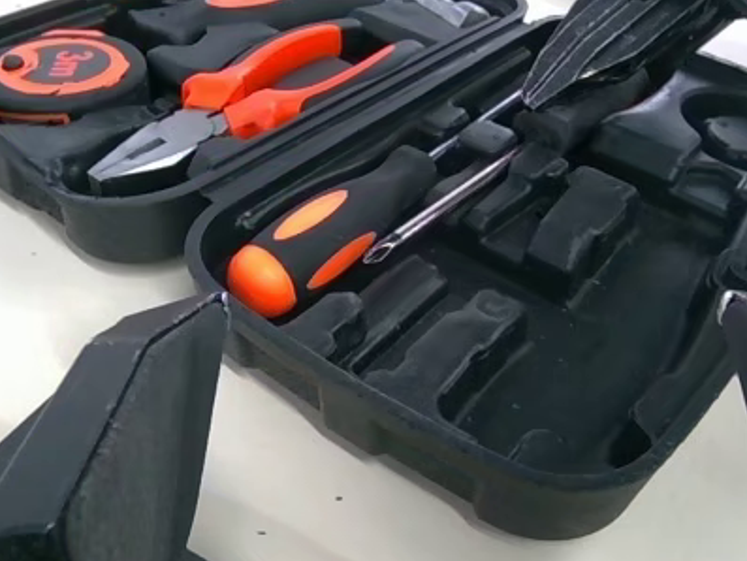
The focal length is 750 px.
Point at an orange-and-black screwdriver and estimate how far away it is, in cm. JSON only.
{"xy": [335, 221], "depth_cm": 21.6}
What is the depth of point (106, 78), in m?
0.25
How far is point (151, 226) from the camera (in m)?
0.21
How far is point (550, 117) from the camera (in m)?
0.27
